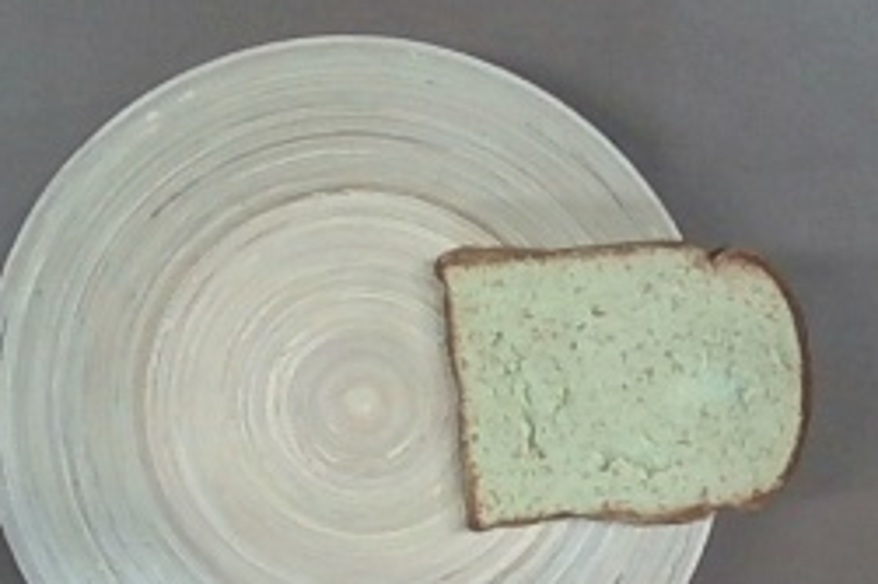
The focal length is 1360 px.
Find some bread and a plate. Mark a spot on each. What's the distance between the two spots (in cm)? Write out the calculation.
Bread: pixel (624, 386), depth ~ 53.0 cm
Plate: pixel (225, 431), depth ~ 57.6 cm
Difference in the image plane ~ 16.7 cm
Depth difference = 57.6 - 53.0 = 4.6 cm
Total distance = sqrt(difference in the image plane**2 + depth difference**2) = sqrt(16.7**2 + 4.6**2) = 17.3 cm
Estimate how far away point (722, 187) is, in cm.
57.2
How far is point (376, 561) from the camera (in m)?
0.581
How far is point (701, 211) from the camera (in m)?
0.574
